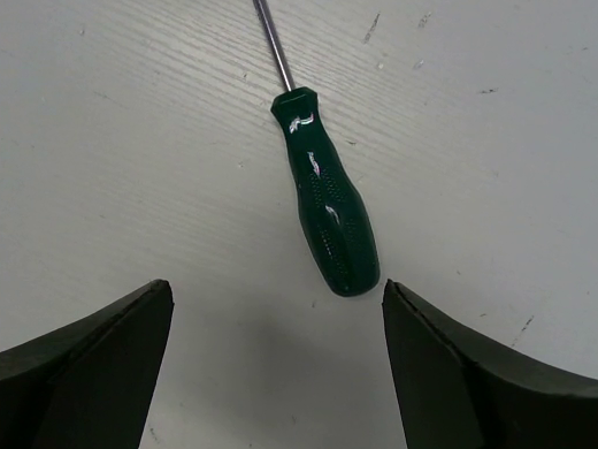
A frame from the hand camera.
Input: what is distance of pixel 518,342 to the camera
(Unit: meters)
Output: Roughly 0.234 meters from the viewpoint.
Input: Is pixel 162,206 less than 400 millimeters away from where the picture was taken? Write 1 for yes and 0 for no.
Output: 1
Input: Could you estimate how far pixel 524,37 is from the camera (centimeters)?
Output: I'd say 21.7 centimeters.
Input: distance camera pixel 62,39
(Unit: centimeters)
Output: It's 22.1 centimeters away.
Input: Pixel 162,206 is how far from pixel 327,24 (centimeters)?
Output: Best guess: 12.0 centimeters.
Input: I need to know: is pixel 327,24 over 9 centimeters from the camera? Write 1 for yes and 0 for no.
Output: 1
